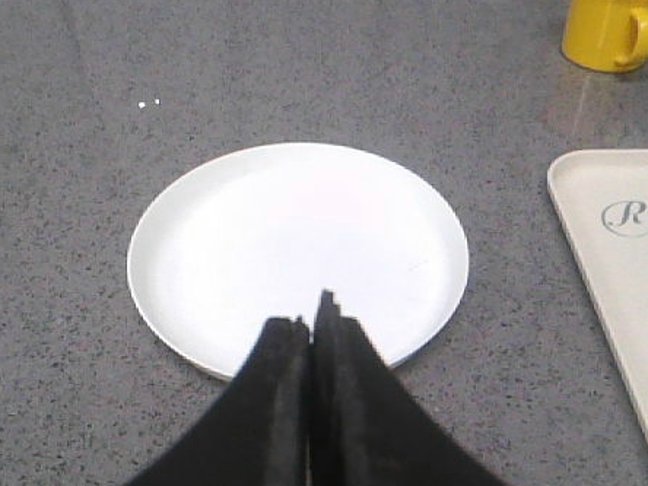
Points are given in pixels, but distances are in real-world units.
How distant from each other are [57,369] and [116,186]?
0.470ft

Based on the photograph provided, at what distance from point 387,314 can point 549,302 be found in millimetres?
88

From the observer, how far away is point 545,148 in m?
0.489

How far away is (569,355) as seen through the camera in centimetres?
36.2

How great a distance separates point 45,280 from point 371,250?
184 millimetres

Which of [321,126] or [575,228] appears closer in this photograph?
[575,228]

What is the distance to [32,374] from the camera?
0.355 m

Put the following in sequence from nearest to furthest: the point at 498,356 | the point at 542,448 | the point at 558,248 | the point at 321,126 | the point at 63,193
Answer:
1. the point at 542,448
2. the point at 498,356
3. the point at 558,248
4. the point at 63,193
5. the point at 321,126

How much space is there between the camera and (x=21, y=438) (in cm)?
33.0

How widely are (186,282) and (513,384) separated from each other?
7.08 inches

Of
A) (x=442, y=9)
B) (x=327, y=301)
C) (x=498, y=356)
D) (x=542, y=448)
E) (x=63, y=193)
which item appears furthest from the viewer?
(x=442, y=9)

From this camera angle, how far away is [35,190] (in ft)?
1.499

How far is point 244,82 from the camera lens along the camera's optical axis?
55.4 cm

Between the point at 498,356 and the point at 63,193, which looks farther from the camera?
the point at 63,193

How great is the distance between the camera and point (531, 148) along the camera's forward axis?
19.25 inches

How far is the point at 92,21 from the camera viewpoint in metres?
0.626

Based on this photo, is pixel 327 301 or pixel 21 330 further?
pixel 21 330

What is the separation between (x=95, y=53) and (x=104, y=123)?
0.106m

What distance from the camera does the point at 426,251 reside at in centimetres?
41.0

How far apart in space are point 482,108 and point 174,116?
22.7cm

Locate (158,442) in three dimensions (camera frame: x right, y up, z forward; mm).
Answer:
(-75, -90, 328)

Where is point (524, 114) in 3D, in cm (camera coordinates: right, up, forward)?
(14.5, 9.3, 51.8)

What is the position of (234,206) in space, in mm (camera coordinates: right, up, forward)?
(-56, 23, 442)
